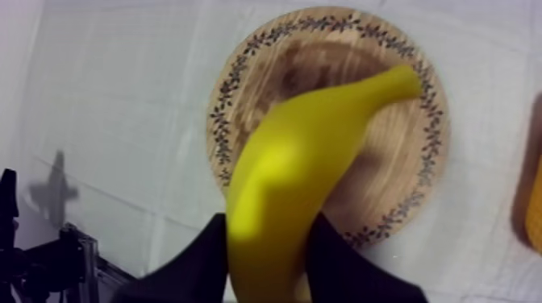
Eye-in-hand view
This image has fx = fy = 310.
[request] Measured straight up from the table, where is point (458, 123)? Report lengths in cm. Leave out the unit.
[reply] 0.0
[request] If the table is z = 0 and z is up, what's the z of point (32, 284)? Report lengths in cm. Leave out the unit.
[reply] 14.5
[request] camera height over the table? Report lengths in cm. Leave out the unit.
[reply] 38.4
